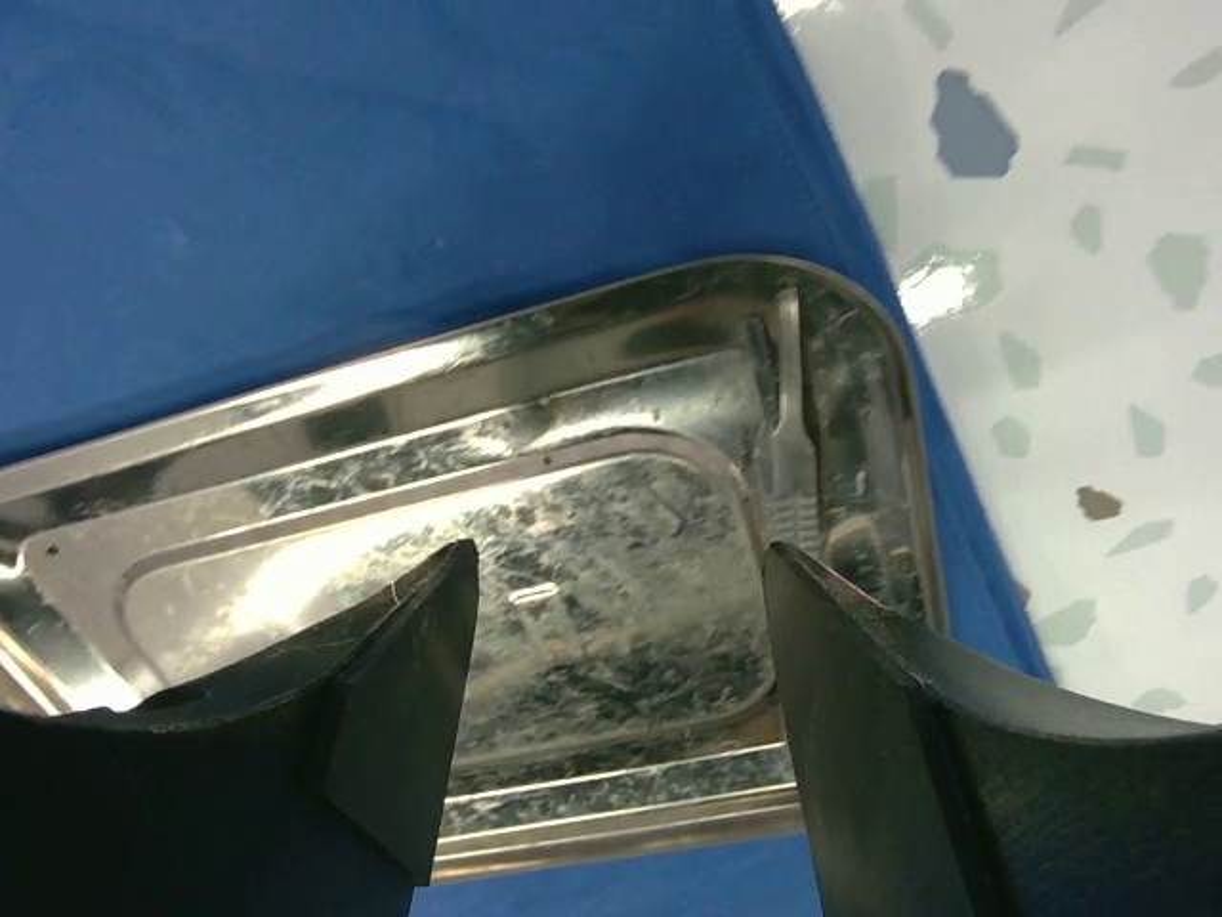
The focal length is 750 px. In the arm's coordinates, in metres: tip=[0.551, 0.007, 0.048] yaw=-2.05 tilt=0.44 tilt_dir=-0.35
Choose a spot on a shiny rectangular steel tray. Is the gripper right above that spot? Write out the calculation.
Shiny rectangular steel tray: at (621, 438)
Where the gripper would land: (626, 504)
Gap right in the image ≈ -0.001 m
Gap up in the image ≈ 0.017 m
Image right, in the arm's axes = (cos(yaw), sin(yaw)) = (cos(-2.05), sin(-2.05)) = (-0.461, -0.887)
Image up, in the arm's axes = (-sin(yaw), cos(yaw)) = (0.887, -0.461)
Move = gap right * image right + gap up * image up = -0.001 * (-0.461, -0.887) + 0.017 * (0.887, -0.461) = (0.016, -0.007) m
Target = tip + move = (0.551, 0.007) + (0.016, -0.007) = (0.567, 0.000) m
Distance to move = sqrt(0.016^2 + (-0.007)^2) = 0.017 m
Lined up (within 0.02 m)? 0.017 < 0.02, so yes
